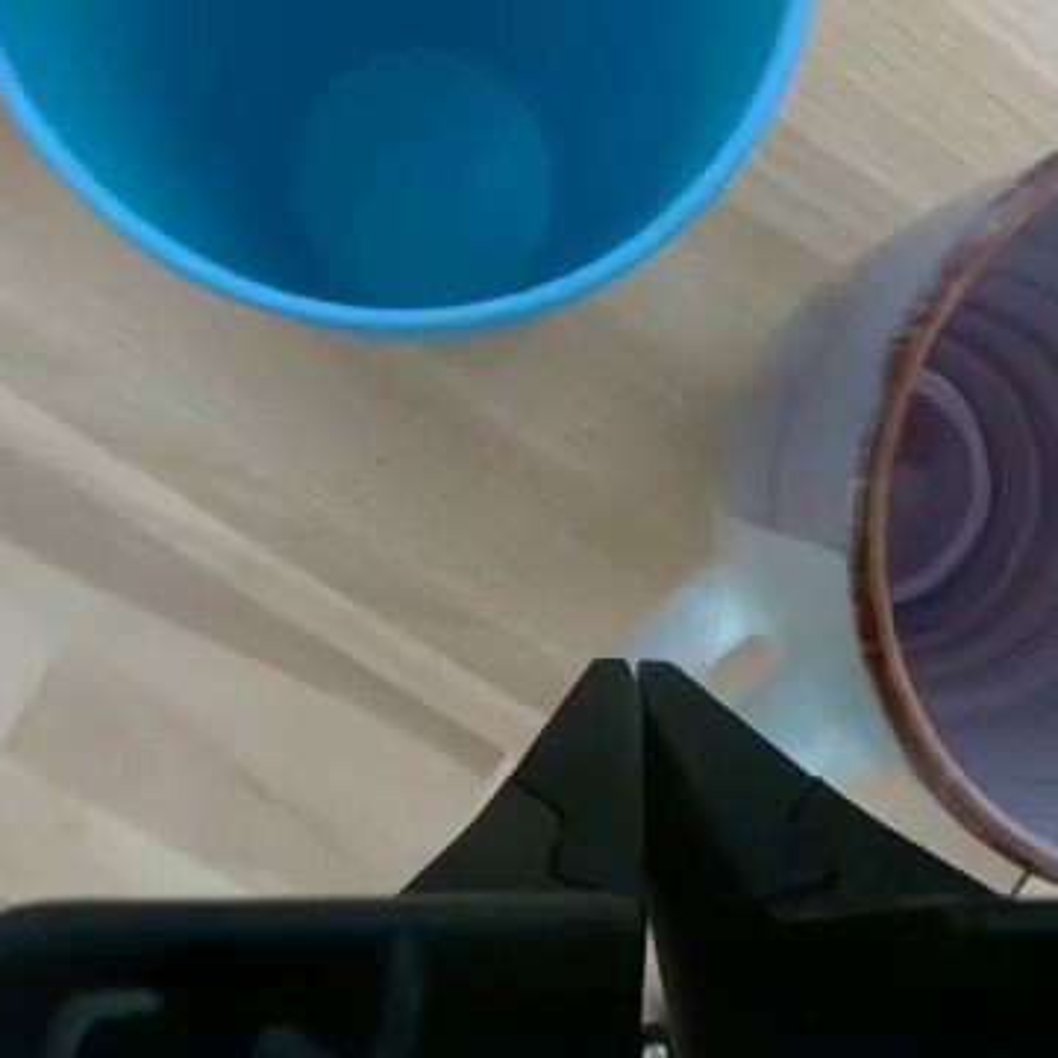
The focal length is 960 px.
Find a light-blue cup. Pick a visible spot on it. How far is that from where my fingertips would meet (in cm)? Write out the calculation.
Where the fingertips would meet: at (650, 699), depth ≈ 10.9 cm
Light-blue cup: at (404, 166), depth ≈ 18.8 cm
Ahead = object depth - fingertip depth = 18.8 - 10.9 = 7.9 cm
Right of the fingertips ≈ -4.1 cm
Down from the fingertips ≈ -9.2 cm
Total distance = √(ahead² + right² + down²) = √(7.9² + (-4.1)² + (-9.2)²) = 12.8 cm
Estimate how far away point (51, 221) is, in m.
0.182
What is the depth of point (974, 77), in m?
0.198
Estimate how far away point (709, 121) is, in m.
0.103
